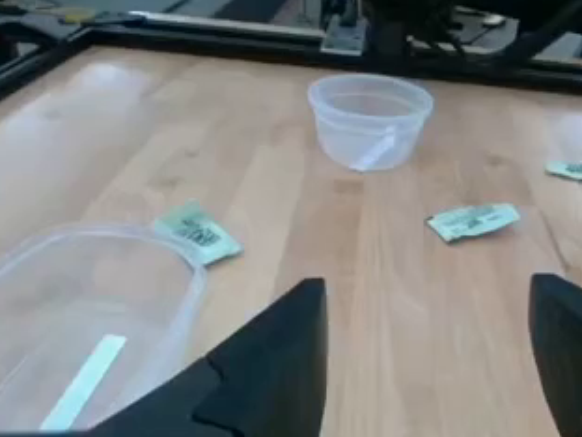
The spot at (21, 271) appears at a camera distance of 38.3 cm.
From the lens, the spot at (241, 174) is about 49.5 cm away.
The spot at (116, 34) has a depth from the camera of 76.9 cm.
The distance separating the spot at (21, 271) and the spot at (489, 118) is roughly 46.1 cm.
By my estimate, the spot at (28, 198) is 45.5 cm from the camera.
In camera coordinates, the spot at (193, 68) has a depth of 71.0 cm.
